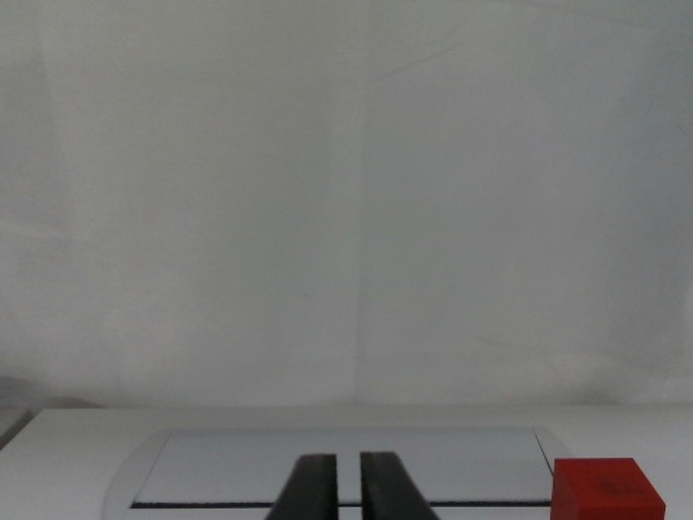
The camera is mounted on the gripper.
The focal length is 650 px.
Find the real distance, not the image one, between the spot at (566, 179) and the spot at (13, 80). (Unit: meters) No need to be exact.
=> about 0.42m
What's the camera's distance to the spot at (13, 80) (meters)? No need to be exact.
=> about 0.49m
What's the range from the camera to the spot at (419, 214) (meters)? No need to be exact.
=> about 0.50m
